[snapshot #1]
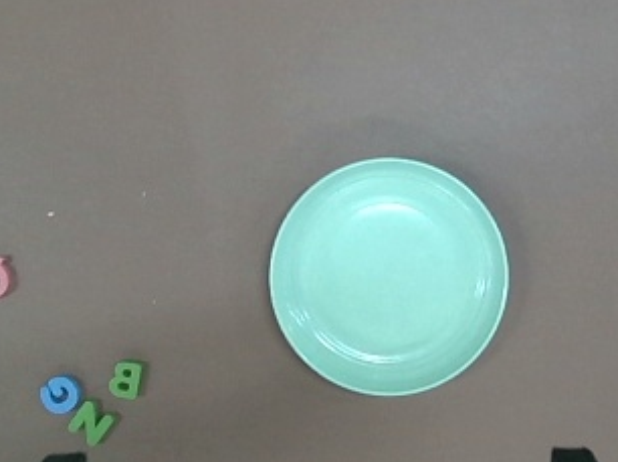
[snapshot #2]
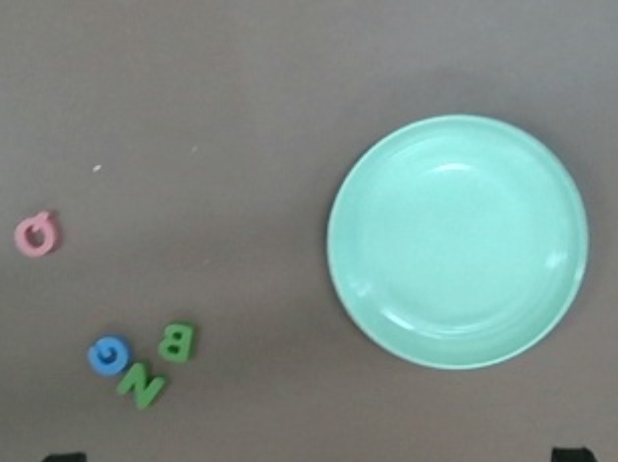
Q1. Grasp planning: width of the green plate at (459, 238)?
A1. I'd say 7.9 inches.

